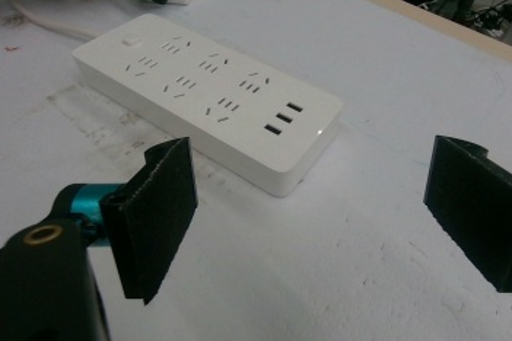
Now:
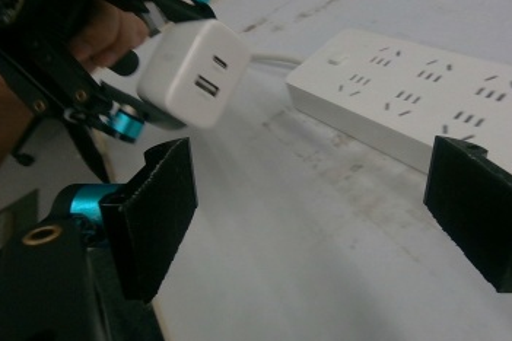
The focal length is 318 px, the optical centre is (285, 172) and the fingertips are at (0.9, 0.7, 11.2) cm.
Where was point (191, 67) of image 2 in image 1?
out of view
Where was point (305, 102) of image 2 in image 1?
[95, 79]
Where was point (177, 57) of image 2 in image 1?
out of view
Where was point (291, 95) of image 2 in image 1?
[80, 70]
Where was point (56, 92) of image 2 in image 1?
out of view
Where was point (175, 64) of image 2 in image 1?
out of view
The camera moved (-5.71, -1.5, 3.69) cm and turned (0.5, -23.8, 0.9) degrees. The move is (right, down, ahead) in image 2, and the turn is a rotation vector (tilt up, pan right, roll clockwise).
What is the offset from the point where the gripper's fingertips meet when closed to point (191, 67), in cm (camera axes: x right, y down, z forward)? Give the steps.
Same point in image 1: out of view, so can't triangulate
Depth by eye ~ 14.5 cm
Right of the camera = (x - centre x) * depth / focal length = (191 - 285) * 14.5 / 318 = -4.3 cm
Down from the camera = (y - centre y) * depth / focal length = (67 - 172) * 14.5 / 318 = -4.8 cm
From the fingertips = (right, down, depth) - fingertips = (-4.3, -4.8, 14.5) - (0.9, 0.7, 11.2) = (-5.2, -5.5, 3.3) cm
Between the fingers? no
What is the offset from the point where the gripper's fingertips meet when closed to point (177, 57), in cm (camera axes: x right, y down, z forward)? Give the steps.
Same point in image 1: out of view, so can't triangulate
Depth by eye ~ 14.8 cm
Right of the camera = (x - centre x) * depth / focal length = (177 - 285) * 14.8 / 318 = -5.0 cm
Down from the camera = (y - centre y) * depth / focal length = (57 - 172) * 14.8 / 318 = -5.4 cm
From the fingertips = (right, down, depth) - fingertips = (-5.0, -5.4, 14.8) - (0.9, 0.7, 11.2) = (-5.9, -6.1, 3.6) cm
Between the fingers? no
